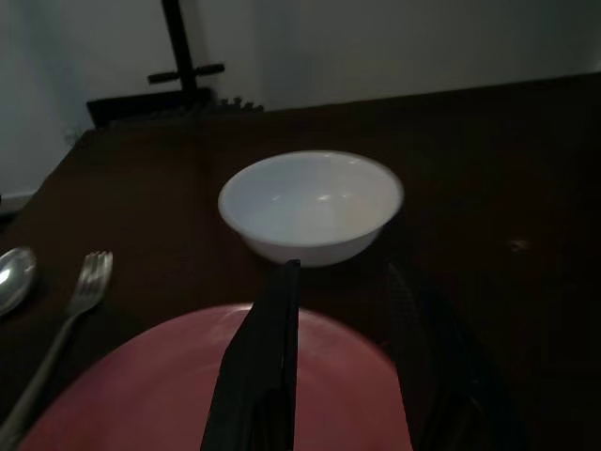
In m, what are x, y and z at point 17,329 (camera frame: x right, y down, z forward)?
(-0.228, 0.086, 0.308)

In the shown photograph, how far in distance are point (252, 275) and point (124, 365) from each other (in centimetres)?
11.7

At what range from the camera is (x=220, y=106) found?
1204 mm

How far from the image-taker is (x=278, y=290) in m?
0.087

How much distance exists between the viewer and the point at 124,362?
25.0 cm

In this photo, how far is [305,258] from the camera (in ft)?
0.995

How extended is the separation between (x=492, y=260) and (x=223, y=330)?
0.747 ft

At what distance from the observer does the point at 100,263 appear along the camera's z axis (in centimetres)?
36.2

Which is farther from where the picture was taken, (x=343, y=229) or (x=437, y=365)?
(x=343, y=229)

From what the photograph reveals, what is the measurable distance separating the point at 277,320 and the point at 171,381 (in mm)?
201

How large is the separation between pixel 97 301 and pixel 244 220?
5.54 inches

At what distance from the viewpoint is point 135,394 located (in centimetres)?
23.7

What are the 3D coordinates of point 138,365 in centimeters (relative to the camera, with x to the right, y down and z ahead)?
(-10.6, 9.3, 24.9)

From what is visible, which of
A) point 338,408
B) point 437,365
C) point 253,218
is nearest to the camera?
point 437,365

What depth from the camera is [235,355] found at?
2.79 inches

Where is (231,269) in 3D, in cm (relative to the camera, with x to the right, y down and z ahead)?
(-6.1, 4.1, 33.4)

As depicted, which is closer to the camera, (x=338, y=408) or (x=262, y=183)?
(x=338, y=408)

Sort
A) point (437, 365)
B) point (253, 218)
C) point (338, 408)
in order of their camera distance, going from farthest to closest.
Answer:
point (253, 218), point (338, 408), point (437, 365)

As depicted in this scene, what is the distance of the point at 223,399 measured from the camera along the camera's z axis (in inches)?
2.50

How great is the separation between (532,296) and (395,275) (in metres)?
0.257

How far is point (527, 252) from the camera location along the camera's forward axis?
332 mm

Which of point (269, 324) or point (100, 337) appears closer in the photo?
point (269, 324)
